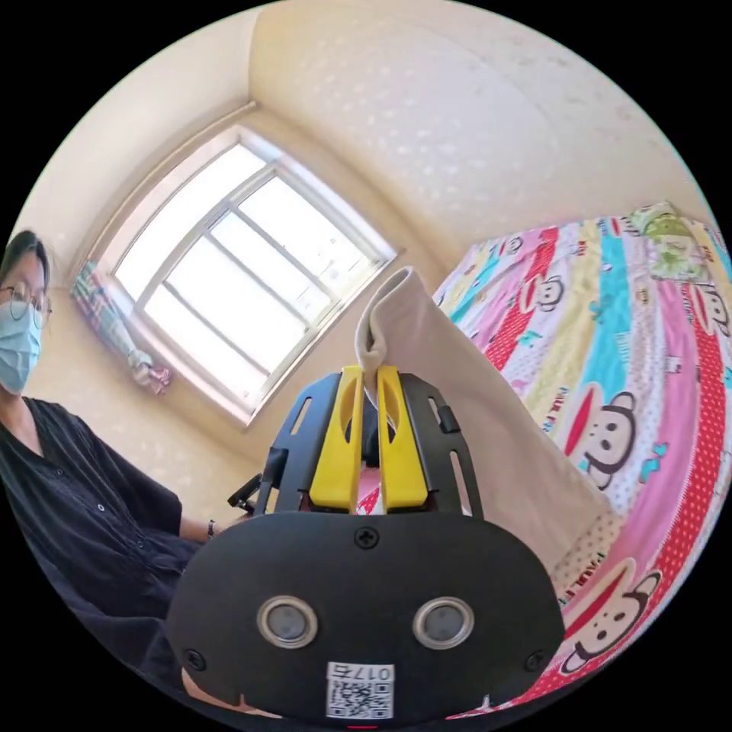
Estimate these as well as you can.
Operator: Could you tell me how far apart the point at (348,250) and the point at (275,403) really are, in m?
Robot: about 1.575 metres
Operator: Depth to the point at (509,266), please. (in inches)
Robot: about 35.6 inches
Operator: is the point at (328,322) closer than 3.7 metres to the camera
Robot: yes
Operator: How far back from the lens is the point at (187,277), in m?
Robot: about 1.456 metres
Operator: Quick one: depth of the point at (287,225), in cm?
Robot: about 163.5 centimetres
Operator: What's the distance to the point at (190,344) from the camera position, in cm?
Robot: about 160.2 centimetres
